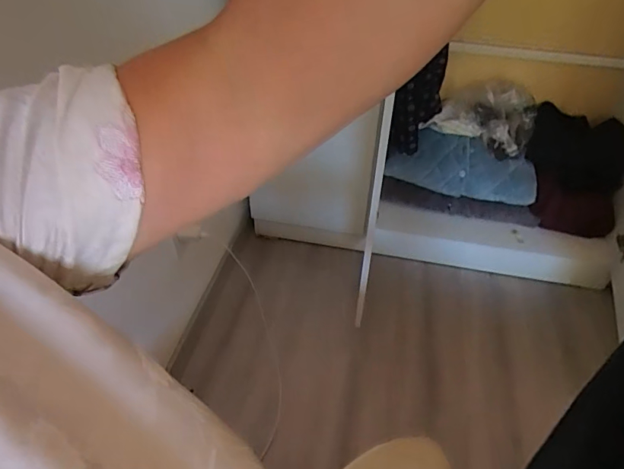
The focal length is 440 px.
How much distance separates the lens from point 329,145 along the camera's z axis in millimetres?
1074

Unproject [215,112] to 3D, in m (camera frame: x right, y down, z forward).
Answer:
(-0.046, -0.059, 0.214)

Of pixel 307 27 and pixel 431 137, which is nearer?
pixel 307 27

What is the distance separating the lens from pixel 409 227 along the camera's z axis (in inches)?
60.48

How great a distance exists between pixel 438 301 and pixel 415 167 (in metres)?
0.423

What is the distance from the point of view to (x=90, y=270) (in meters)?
0.213

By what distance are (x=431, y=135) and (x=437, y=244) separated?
13.43 inches

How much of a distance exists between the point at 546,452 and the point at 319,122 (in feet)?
0.927

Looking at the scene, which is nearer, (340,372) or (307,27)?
(307,27)

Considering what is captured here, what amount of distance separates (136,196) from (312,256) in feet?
4.121

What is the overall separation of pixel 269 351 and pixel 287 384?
0.150m

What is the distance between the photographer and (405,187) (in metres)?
1.428

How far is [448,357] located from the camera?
1.283 m

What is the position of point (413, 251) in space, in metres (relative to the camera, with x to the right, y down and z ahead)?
(0.328, 0.055, 1.434)

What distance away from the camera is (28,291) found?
0.172 m

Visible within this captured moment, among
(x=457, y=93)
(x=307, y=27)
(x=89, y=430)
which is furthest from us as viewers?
(x=457, y=93)

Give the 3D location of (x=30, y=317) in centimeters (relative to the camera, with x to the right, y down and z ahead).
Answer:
(-10.7, 3.2, 17.0)

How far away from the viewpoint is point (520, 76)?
4.581ft

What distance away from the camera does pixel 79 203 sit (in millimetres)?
187

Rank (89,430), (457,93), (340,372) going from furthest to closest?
(457,93) → (340,372) → (89,430)

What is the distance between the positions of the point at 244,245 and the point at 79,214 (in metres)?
1.261

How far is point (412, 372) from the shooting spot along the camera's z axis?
4.129 ft

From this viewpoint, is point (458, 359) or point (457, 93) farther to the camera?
point (457, 93)
